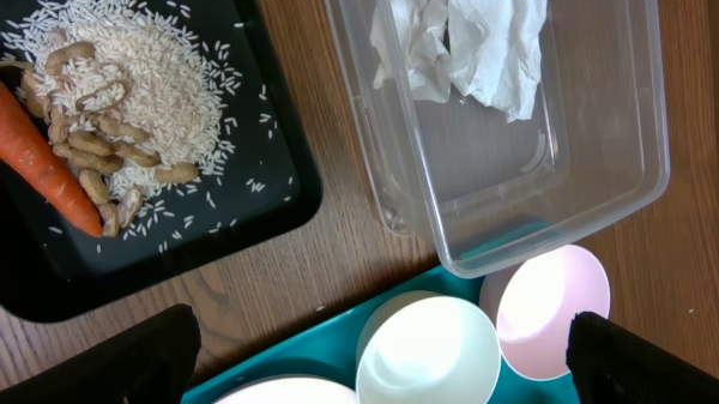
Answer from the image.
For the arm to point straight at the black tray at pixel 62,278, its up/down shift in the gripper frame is 8.9 cm down.
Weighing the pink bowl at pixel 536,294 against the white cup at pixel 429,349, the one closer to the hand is the white cup.
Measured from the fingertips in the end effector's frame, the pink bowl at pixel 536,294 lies 14.6 cm right, 18.2 cm down and 22.0 cm forward.
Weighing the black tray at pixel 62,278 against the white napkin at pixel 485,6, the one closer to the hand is the white napkin.
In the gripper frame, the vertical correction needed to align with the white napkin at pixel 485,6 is 6.8 cm up.
